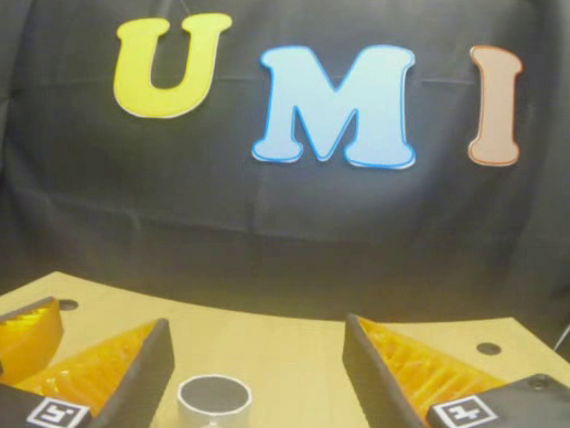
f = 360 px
[INFO] camera depth of the surface at (137,249): 831 mm.
[INFO] the surface at (421,189) depth estimate: 709 mm.
[INFO] the surface at (265,210) → the surface at (88,98) length: 603 mm.
[INFO] the surface at (237,2) range from camera: 753 mm.
[INFO] the surface at (333,132) z-depth: 734 mm.
[INFO] depth reading for the surface at (45,41): 797 mm.
